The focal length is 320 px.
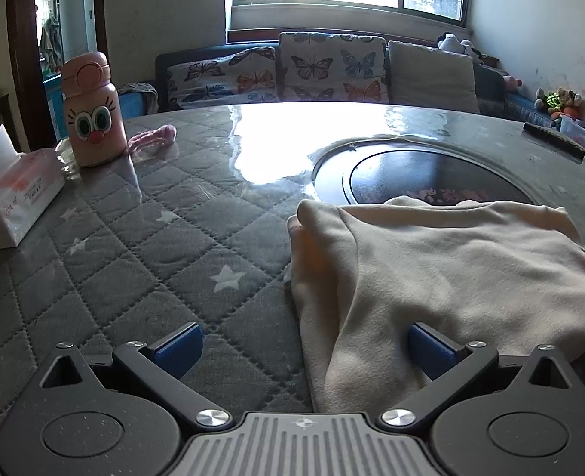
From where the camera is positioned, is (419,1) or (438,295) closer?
(438,295)

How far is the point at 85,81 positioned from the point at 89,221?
188mm

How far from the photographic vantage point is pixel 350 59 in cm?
156.8

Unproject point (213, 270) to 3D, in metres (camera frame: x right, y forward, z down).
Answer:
(-0.054, 0.213, 0.022)

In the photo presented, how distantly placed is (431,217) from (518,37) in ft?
8.523

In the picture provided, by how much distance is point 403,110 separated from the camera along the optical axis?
54.8 centimetres

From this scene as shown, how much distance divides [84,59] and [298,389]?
1.386 feet

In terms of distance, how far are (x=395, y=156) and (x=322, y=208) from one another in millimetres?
214

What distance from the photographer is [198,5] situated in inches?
58.77

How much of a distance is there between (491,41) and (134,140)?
2.864m

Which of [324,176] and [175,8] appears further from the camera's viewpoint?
[175,8]

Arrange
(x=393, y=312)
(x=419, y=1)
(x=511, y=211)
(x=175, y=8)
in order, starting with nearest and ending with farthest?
(x=393, y=312) < (x=511, y=211) < (x=175, y=8) < (x=419, y=1)

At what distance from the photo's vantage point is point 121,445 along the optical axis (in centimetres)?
4.6

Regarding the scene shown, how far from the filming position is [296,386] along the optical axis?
0.148 m

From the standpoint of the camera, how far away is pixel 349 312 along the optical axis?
15.3 centimetres

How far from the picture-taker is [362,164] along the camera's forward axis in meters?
0.354

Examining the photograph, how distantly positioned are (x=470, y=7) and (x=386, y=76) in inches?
65.11

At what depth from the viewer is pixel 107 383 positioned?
2.98 inches

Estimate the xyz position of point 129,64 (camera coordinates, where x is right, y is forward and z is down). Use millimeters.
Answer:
(-1044, 1621, -1103)

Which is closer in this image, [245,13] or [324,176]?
[324,176]

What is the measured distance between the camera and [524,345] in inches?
5.25

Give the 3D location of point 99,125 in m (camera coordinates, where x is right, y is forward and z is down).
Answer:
(-0.246, 0.333, -0.144)

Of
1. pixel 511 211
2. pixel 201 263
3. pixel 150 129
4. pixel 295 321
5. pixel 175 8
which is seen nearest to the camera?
pixel 295 321
